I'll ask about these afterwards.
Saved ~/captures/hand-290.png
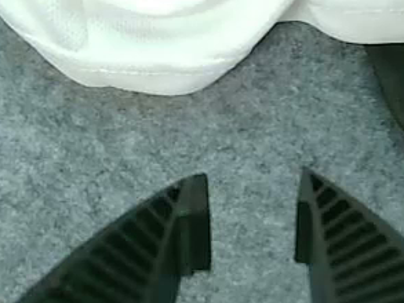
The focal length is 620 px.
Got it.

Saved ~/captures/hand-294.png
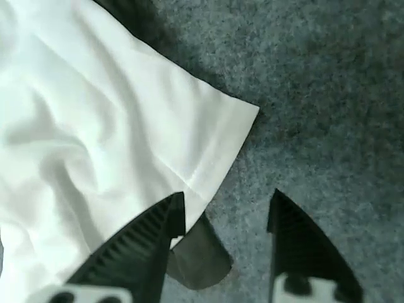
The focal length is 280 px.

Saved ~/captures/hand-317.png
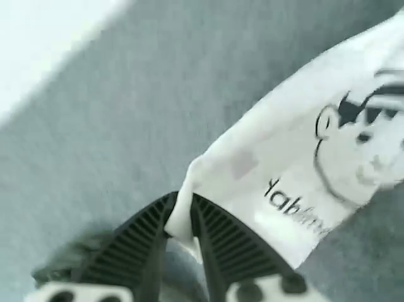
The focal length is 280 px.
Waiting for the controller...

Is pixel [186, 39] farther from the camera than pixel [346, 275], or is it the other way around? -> Pixel [186, 39].
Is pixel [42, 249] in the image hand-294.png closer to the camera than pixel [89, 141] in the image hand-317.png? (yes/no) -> Yes.
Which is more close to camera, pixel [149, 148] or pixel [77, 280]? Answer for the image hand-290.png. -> Pixel [77, 280].
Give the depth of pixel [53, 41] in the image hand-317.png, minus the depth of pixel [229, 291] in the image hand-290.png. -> 163 millimeters.
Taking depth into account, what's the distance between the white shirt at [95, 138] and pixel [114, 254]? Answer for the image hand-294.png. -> Approx. 83 millimeters.
